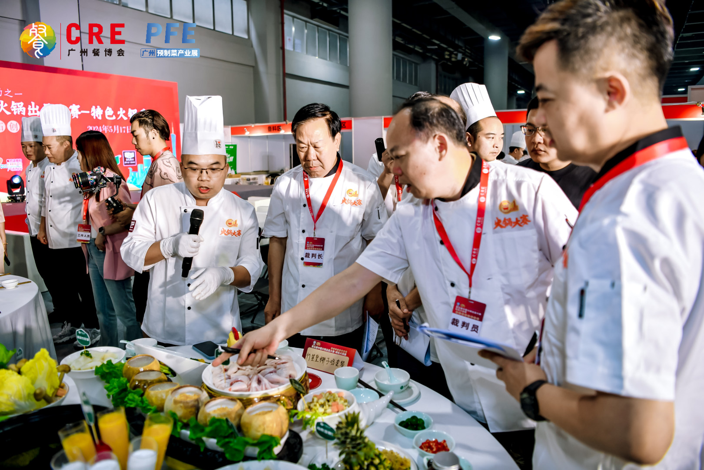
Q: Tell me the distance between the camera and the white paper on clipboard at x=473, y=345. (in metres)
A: 1.09 meters
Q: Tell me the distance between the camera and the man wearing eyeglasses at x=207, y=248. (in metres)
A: 2.27 meters
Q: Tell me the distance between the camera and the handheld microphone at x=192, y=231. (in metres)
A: 2.03 meters
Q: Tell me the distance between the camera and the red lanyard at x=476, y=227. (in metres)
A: 1.55 meters
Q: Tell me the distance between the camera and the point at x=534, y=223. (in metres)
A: 1.52 meters
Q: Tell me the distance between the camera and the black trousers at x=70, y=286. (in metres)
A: 3.80 meters
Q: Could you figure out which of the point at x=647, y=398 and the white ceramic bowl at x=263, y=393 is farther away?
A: the white ceramic bowl at x=263, y=393
